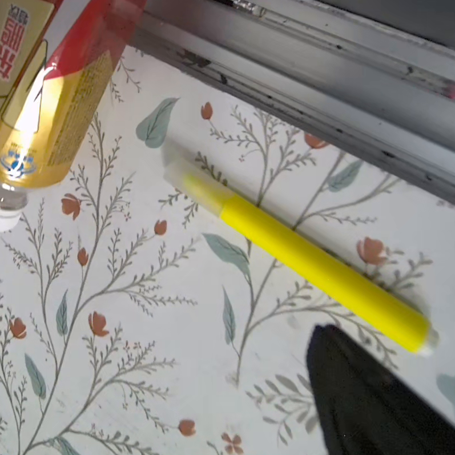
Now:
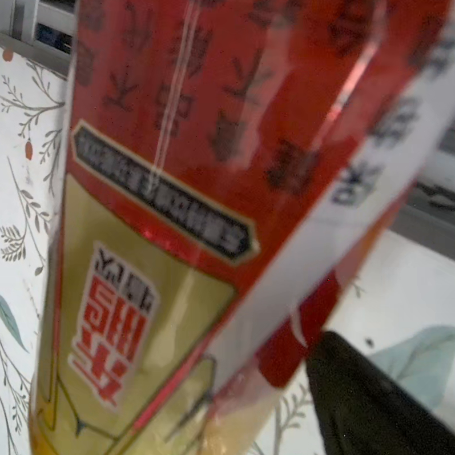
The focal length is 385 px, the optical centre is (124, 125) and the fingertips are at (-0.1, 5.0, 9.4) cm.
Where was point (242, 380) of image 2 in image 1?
[58, 58]
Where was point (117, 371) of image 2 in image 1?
[11, 59]
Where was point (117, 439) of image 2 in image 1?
[7, 96]
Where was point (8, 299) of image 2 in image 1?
out of view
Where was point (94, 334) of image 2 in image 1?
[4, 45]
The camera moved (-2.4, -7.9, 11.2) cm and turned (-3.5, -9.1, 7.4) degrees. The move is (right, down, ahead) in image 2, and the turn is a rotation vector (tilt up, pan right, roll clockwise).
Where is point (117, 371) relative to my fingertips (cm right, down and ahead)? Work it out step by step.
In image 1: (11, 59)
Lens distortion: small
With the camera's turn undone = (11, 59) rotated by (3.5, 9.1, -7.4) degrees = (65, 48)
Shift in y = 48 - 371 = -323 px
Pixels from centre = 48 - 125 = -77 px
Depth = (focal length · move down - pixels from centre · move ahead) / shift = (385 · (-7.9) - (-77) · 11.2) / (-323) = (-3041.5 - (-862.4)) / (-323) = -2179.1 / (-323) = 6.7 cm
Right of the camera ≈ -0.1 cm
Down from the camera ≈ 4.0 cm
From the fingertips = (right, down, depth) - fingertips = (-0.1, 4.0, 6.7) - (-0.1, 5.0, 9.4) = (0.0, -1.0, -2.7) cm
If I closed now, would that point be between the fingertips? no
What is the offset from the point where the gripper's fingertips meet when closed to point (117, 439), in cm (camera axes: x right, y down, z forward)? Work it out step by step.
In image 1: (7, 96)
Lens distortion: small
With the camera's turn undone = (7, 96) rotated by (3.5, 9.1, -7.4) degrees = (67, 85)
Shift in y = 85 - 439 = -354 px
Pixels from centre = 85 - 125 = -40 px
Depth = (focal length · move down - pixels from centre · move ahead) / shift = (385 · (-7.9) - (-40) · 11.2) / (-354) = (-3041.5 - (-448)) / (-354) = -2593.5 / (-354) = 7.3 cm
Right of the camera ≈ -0.1 cm
Down from the camera ≈ 5.6 cm
From the fingertips = (right, down, depth) - fingertips = (-0.1, 5.6, 7.3) - (-0.1, 5.0, 9.4) = (0.0, 0.6, -2.1) cm
If I closed now, would that point be between the fingertips? yes
